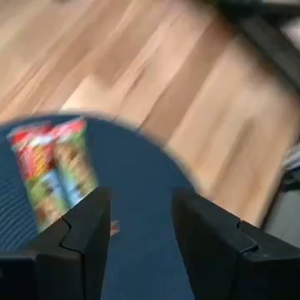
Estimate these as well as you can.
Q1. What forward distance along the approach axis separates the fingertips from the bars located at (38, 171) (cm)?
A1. 15.5 cm

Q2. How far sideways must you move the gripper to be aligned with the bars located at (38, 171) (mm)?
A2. 96 mm to the left

